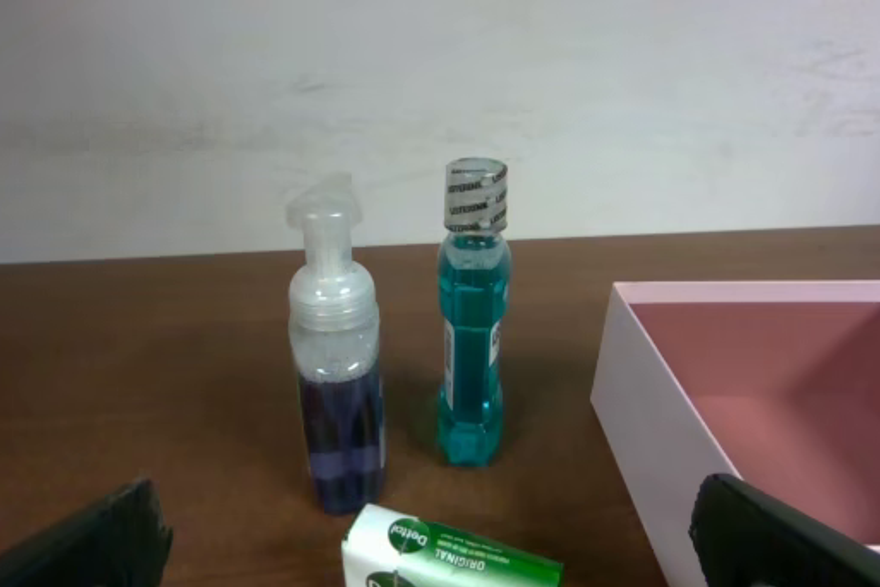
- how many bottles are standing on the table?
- there are two bottles standing on the table.
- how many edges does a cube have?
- a cube has twelve edges.
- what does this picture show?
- it shows a pump bottle, a teal bottle, a dettol package and an open pink box on a brown tabletop, with gripper fingers at the bottom edges.
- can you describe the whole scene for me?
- a clear pump bottle with dark purple liquid and a bottle of teal liquid stand on a brown surface in front of a pale wall. a green and white dettol package lies in front of them, and an open box with a pink inside is on the right. two dark gripper fingers poke in at the bottom corners.
- Is the teal mouthwash bottle at (470,335) small enough across to fit a 2 centimeters opening? Write 1 for yes and 0 for no.
- 0
